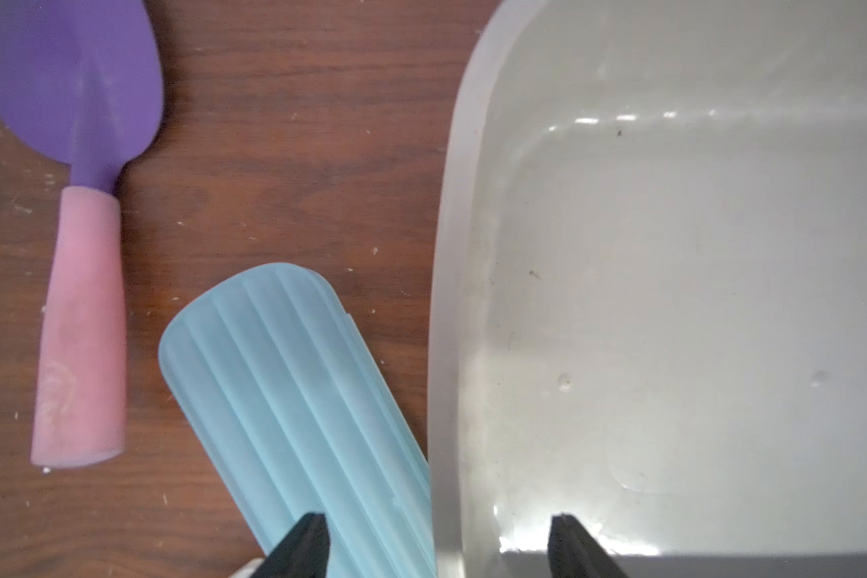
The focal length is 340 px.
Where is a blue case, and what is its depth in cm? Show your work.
Position in the image: (293, 393)
Endpoints: (234, 499), (396, 405)
Span in pixels = sqrt((396 - 234)**2 + (499 - 405)**2) = 187 px
Physical span ~ 8.0 cm
Depth = focal length * physical span / span in pixels = 340 * 8.0 / 187 = 14.5 cm
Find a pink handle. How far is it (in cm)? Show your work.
Position in the image: (79, 261)
Endpoints: (76, 467), (99, 191)
Span in pixels = sqrt((99 - 76)**2 + (467 - 191)**2) = 277 px
Physical span ~ 10.4 cm
Depth = focal length * physical span / span in pixels = 340 * 10.4 / 277 = 12.8 cm
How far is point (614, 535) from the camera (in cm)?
16.1
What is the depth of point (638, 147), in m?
0.15
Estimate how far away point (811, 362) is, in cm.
15.7
